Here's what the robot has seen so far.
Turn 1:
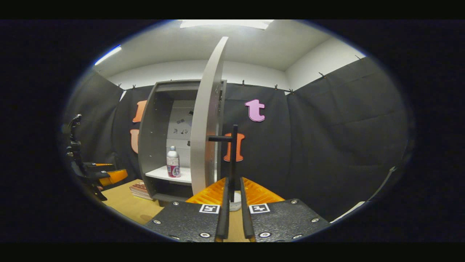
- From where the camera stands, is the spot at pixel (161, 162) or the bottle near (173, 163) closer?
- the bottle near (173, 163)
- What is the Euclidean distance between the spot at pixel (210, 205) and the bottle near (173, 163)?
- about 18.9 cm
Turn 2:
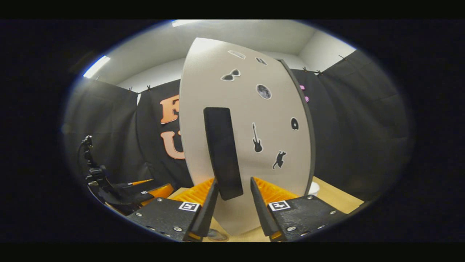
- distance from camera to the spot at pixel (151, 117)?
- about 49.5 cm
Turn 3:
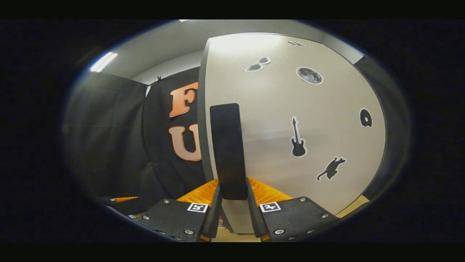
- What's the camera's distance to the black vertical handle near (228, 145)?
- about 11.6 cm
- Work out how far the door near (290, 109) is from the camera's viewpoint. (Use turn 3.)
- about 13.3 cm
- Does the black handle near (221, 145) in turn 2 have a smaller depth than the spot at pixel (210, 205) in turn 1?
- no
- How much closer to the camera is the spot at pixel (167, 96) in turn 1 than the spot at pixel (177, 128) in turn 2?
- 24.0 cm
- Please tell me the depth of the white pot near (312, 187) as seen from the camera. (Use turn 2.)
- about 26.0 cm
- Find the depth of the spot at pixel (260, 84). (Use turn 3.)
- about 14.3 cm
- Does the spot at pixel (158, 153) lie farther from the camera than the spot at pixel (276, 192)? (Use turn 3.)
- yes
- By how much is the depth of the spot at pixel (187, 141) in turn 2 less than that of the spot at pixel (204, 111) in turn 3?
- 3.5 cm
